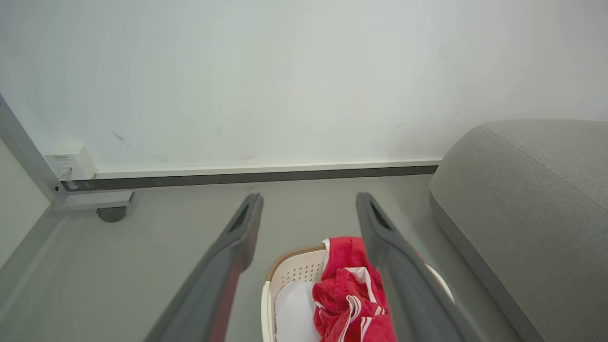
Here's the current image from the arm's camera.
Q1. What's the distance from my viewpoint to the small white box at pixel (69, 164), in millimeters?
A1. 598 millimeters.

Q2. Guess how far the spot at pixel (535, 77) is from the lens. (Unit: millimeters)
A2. 712 millimeters.

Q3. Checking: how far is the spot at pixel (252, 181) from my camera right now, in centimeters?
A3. 78.9 centimeters.

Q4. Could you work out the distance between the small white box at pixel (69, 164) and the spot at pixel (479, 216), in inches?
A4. 40.6 inches.

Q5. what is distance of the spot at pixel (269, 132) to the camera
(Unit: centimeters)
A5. 69.3 centimeters.

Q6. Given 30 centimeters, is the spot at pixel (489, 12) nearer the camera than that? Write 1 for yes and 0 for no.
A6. 0

